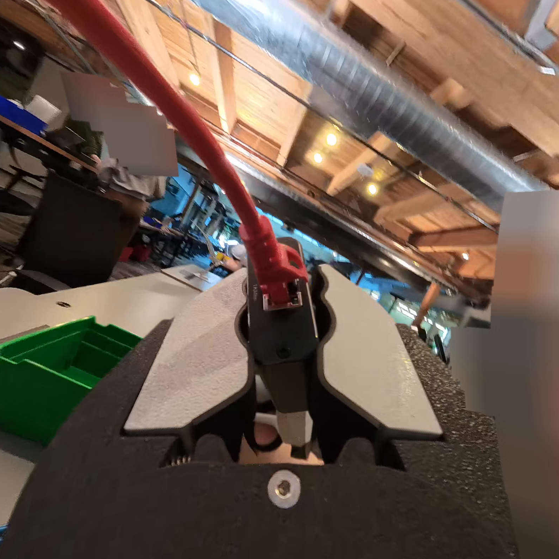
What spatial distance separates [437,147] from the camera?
7.853 ft

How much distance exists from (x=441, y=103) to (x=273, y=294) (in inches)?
133.10

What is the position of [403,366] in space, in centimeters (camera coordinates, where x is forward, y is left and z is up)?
(7.6, -3.4, -2.4)

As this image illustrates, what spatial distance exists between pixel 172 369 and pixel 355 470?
0.165 feet

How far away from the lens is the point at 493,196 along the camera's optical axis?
102.25 inches

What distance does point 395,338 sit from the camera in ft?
0.281

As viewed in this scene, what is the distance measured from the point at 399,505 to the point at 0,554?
6.4cm

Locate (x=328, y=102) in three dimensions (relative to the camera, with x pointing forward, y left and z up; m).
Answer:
(2.575, -0.442, 1.559)

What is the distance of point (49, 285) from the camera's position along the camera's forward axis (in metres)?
1.058

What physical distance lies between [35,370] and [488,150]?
3101mm

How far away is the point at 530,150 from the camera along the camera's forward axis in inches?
114.06

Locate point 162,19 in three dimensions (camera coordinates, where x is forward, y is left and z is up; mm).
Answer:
(4183, 1613, 3617)

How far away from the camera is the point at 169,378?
0.240 ft

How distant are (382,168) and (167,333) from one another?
536.3 centimetres

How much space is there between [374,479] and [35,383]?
44.6 cm

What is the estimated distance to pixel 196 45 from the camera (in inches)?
172.67

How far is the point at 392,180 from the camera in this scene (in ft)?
16.342

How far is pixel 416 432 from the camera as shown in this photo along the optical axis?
0.198 feet
